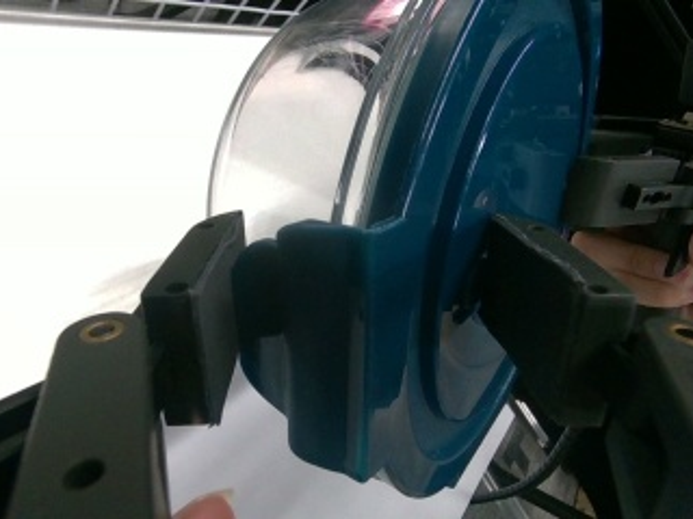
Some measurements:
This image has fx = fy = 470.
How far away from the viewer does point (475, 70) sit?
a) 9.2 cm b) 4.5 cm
a)
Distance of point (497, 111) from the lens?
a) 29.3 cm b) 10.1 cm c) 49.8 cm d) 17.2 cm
b)
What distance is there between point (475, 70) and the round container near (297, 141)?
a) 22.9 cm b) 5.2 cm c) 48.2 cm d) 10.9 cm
b)
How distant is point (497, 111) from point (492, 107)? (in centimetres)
0.4 cm
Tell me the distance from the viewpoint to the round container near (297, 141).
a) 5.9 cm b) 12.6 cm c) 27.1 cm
b)
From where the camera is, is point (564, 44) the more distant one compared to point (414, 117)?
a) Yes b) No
a)
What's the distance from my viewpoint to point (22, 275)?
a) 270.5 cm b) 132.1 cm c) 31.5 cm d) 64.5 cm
c)
